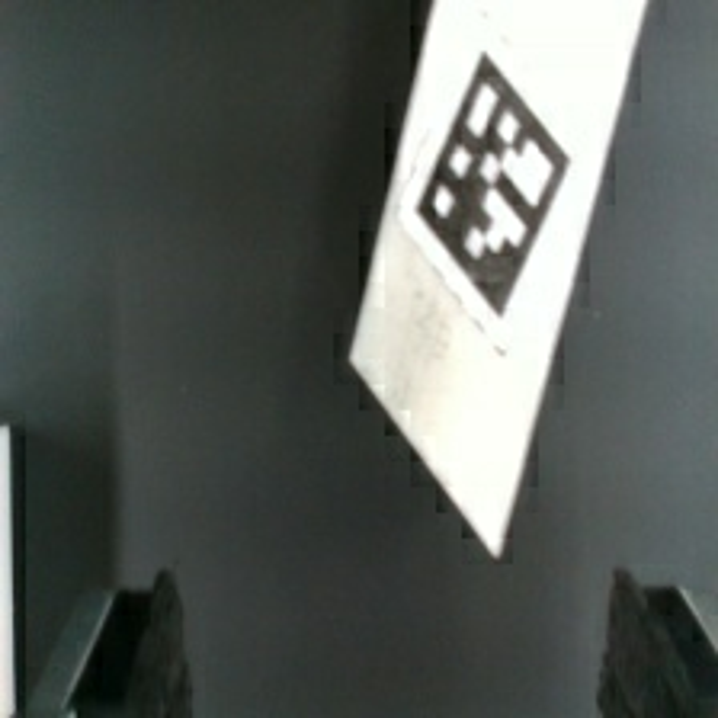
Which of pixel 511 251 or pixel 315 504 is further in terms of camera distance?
pixel 315 504

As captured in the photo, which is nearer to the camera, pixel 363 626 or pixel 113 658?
pixel 113 658

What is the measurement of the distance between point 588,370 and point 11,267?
154mm

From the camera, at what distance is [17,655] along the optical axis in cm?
14.5

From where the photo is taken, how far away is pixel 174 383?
5.37 inches

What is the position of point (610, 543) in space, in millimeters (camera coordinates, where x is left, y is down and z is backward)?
(-61, 27, -126)

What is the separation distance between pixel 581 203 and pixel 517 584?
6.2cm

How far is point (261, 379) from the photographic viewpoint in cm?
13.4

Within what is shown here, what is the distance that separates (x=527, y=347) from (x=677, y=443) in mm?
58

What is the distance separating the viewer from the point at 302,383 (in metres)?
0.133

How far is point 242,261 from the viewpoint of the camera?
0.436 feet

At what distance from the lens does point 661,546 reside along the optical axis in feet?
0.410

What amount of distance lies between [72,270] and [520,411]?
11.9cm

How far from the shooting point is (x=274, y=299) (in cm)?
13.3

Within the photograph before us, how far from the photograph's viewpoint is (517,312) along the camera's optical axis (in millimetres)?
91

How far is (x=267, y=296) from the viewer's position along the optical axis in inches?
5.22

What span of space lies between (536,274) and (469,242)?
1.2cm

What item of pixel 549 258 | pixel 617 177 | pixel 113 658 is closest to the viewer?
pixel 113 658

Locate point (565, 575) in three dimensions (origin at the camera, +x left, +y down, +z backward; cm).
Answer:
(-5.1, 3.1, -12.8)

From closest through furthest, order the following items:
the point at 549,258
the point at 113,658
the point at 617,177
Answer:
1. the point at 113,658
2. the point at 549,258
3. the point at 617,177

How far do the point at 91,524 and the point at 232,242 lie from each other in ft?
0.196

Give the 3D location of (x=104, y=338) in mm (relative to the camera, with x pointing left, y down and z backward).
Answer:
(71, -2, -138)
